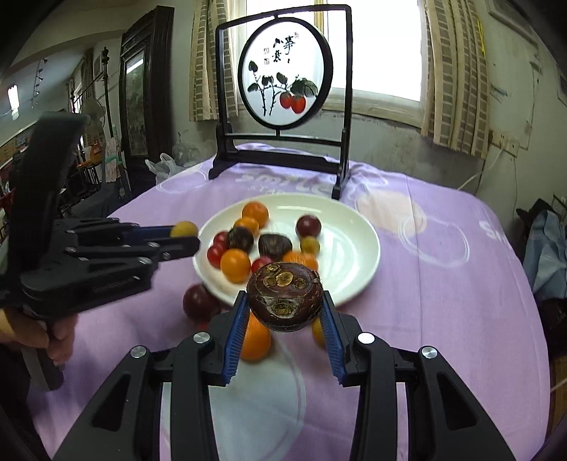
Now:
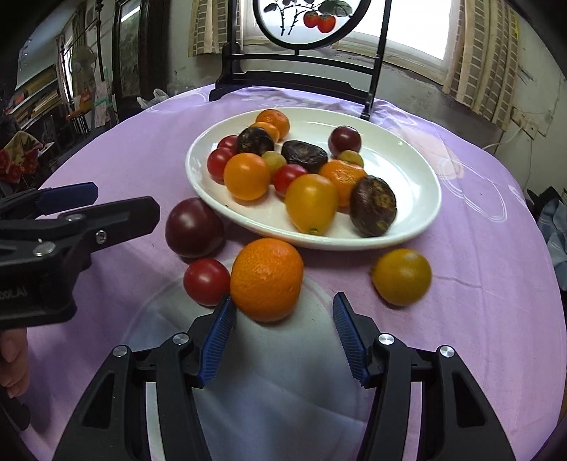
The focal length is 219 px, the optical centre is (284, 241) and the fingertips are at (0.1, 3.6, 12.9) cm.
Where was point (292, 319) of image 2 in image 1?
[270, 359]
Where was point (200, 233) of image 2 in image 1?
[204, 308]
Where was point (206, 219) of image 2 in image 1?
[208, 299]
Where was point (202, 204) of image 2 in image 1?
[204, 288]
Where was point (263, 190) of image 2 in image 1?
[244, 276]
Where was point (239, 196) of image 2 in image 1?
[230, 279]
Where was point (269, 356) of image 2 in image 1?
[255, 384]
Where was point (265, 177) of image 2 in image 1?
[244, 268]
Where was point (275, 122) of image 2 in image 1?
[256, 214]
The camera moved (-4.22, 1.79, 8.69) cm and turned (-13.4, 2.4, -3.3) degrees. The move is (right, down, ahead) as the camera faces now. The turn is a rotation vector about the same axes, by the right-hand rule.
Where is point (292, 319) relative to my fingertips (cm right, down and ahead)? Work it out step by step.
Match in image 1: (270, 359)
Lens distortion: too large to triangulate
Depth ~ 12.6 cm
Right of the camera ~ 0.5 cm
Down from the camera ~ 4.7 cm
From the fingertips = (right, down, depth) - fingertips = (0.5, 4.7, 12.6) - (0.1, 3.6, 12.9) = (0.4, 1.1, -0.3) cm
Would closing now pinch that exact spot? yes
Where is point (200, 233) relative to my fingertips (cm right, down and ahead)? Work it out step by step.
Match in image 1: (204, 308)
Lens distortion: too large to triangulate
Depth ~ 12.8 cm
Right of the camera ~ -5.2 cm
Down from the camera ~ -0.5 cm
From the fingertips = (right, down, depth) - fingertips = (-5.2, -0.5, 12.8) - (0.1, 3.6, 12.9) = (-5.3, -4.1, -0.1) cm
Would closing now pinch that exact spot? no
